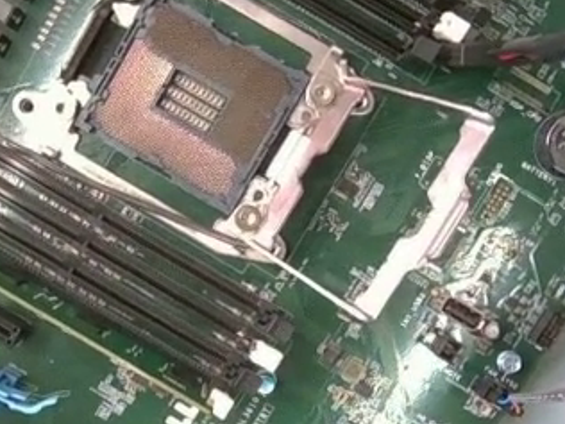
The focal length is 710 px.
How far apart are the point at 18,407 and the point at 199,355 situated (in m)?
0.061

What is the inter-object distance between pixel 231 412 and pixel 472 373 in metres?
0.083

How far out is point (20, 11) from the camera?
8.93 inches

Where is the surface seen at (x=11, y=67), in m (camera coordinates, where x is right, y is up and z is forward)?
(-0.090, 0.048, 0.229)

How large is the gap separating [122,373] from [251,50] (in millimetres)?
115

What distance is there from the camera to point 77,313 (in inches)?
8.67

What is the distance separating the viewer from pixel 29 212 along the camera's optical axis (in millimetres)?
227

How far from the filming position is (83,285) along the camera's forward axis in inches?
9.00

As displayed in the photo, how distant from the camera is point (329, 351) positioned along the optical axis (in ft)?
0.778

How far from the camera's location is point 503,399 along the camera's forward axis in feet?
0.740

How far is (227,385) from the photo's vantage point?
23.1 cm

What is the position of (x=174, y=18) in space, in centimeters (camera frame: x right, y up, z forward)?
(-3.6, 6.3, 23.0)

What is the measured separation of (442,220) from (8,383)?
5.85 inches

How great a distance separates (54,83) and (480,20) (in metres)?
0.140

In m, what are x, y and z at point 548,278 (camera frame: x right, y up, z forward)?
(0.088, -0.022, 0.243)

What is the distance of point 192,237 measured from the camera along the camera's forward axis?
0.233 meters

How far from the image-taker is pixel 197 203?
0.233 meters

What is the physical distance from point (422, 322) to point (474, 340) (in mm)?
18
